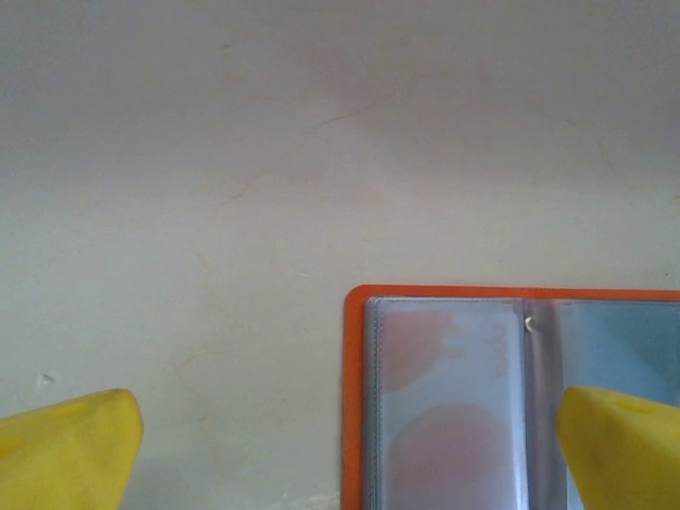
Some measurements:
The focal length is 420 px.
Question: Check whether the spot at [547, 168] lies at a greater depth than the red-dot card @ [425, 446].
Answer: Yes.

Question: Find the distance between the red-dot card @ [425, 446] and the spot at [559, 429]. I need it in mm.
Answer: 59 millimetres.

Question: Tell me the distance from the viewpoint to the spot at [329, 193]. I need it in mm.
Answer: 157 millimetres.

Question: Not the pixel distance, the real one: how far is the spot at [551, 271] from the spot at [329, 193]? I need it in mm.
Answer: 98 millimetres.

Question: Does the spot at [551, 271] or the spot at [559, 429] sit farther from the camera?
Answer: The spot at [551, 271].

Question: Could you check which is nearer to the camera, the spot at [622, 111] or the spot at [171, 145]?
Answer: The spot at [171, 145].

